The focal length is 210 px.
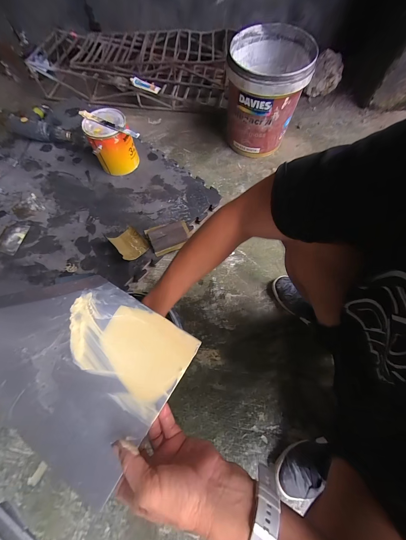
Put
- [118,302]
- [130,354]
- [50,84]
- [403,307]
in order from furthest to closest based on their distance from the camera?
[50,84] > [118,302] > [130,354] > [403,307]

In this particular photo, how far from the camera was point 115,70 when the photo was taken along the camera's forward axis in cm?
103.5

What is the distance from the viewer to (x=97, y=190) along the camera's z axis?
85.6 cm

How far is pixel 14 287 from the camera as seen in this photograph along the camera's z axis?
69.5 cm

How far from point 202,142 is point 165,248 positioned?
23.46 inches

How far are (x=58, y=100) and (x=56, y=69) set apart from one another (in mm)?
133

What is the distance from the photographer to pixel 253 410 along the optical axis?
23.12 inches

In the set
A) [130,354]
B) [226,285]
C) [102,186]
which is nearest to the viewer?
[130,354]

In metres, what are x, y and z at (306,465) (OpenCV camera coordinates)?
(0.246, 0.466, 0.501)

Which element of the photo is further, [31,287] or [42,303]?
[31,287]

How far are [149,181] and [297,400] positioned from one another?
0.929 meters

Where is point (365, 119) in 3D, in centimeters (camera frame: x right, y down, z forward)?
(81.8, -76.0, 106.1)

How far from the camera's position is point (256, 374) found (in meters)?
0.624

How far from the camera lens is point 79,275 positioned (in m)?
0.715

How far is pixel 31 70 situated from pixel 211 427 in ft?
5.683

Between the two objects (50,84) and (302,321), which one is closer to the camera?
(302,321)

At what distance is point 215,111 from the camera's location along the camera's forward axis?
1067 millimetres

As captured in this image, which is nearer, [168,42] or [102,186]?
[102,186]

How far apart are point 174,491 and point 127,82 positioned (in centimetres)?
146.3

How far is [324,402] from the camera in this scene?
0.605 meters

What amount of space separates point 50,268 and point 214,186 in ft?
2.288

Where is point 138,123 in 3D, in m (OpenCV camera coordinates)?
(-0.323, -0.735, 1.054)

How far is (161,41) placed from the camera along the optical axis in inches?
45.76
